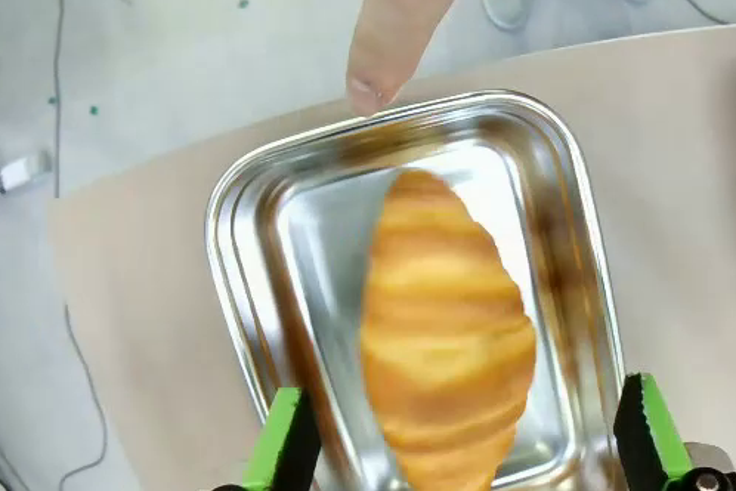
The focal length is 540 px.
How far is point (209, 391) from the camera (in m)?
0.23
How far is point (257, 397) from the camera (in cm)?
17.2
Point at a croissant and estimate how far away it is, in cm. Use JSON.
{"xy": [447, 333], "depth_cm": 17.2}
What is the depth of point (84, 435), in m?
1.14
